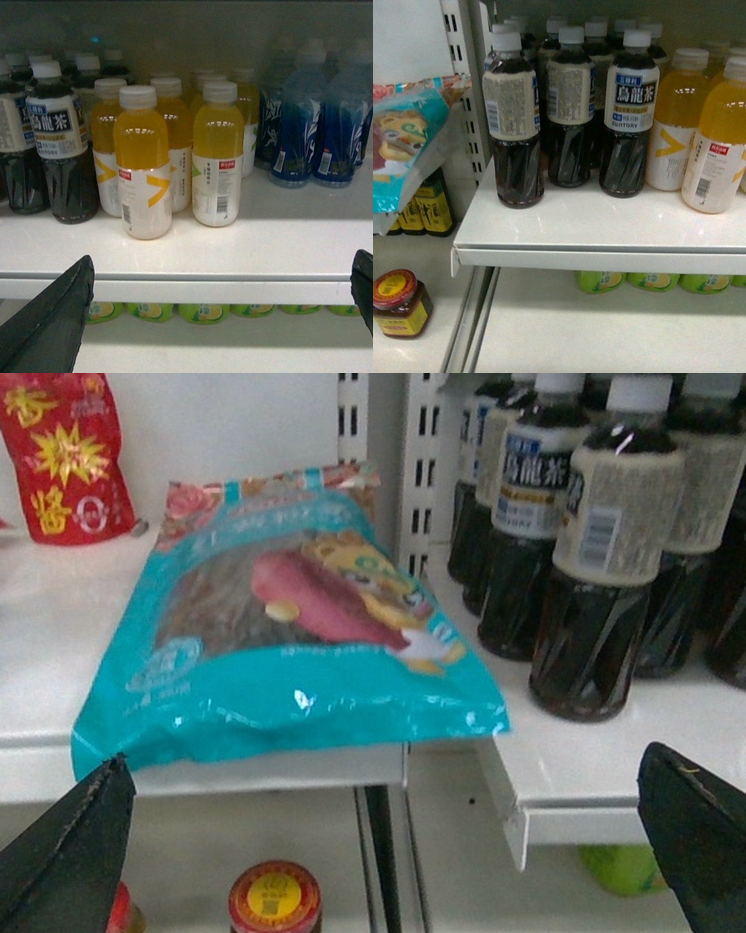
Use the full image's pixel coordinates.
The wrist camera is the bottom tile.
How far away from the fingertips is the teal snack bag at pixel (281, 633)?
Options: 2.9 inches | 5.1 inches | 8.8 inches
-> 8.8 inches
